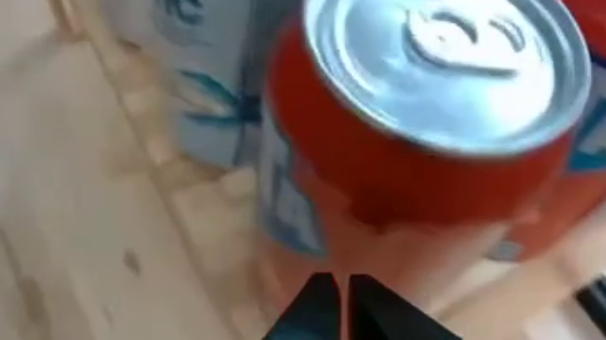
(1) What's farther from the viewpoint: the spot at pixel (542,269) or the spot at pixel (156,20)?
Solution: It would be the spot at pixel (542,269).
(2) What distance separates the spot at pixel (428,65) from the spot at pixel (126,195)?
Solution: ~0.332 m
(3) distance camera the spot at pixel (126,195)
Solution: It's roughly 0.390 m from the lens.
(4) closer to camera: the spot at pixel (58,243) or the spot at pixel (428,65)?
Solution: The spot at pixel (428,65) is closer to the camera.
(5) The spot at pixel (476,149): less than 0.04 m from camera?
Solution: nope
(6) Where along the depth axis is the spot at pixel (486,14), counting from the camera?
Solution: Maybe 0.104 m.
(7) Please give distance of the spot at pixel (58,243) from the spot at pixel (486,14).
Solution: I get 0.340 m.
